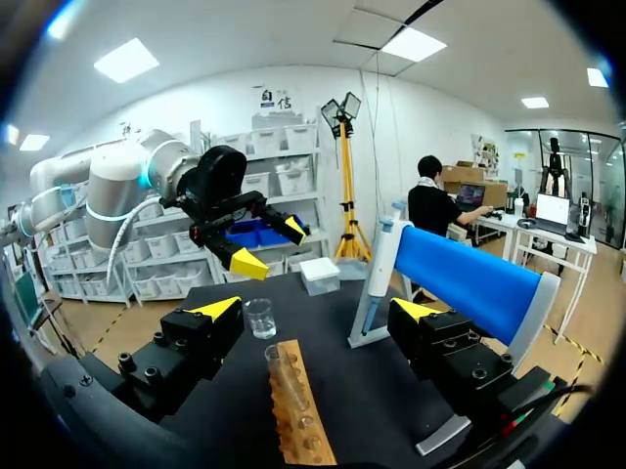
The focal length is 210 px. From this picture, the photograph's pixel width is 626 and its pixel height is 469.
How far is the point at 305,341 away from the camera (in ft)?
1.373

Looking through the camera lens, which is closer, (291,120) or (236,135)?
(236,135)

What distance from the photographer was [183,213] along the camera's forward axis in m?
1.653

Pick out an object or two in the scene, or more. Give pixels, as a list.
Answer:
- small clear glass beaker (259, 318)

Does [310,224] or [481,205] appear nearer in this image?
[481,205]

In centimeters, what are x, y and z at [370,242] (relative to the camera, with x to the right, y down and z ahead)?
(72.5, 20.1, 275.3)

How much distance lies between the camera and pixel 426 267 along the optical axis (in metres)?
0.232

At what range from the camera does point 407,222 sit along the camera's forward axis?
28.7 centimetres

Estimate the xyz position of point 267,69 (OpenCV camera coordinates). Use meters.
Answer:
(-0.614, -1.961, 1.950)

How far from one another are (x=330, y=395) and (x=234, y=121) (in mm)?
2515

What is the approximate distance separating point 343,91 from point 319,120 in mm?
944

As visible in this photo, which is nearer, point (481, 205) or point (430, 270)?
point (430, 270)

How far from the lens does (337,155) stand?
2.359 metres

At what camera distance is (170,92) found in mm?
1687

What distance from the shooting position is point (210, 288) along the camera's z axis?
683 mm

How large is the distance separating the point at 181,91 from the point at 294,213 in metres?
2.221

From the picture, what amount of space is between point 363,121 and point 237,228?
2034 millimetres

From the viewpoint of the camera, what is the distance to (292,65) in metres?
2.008
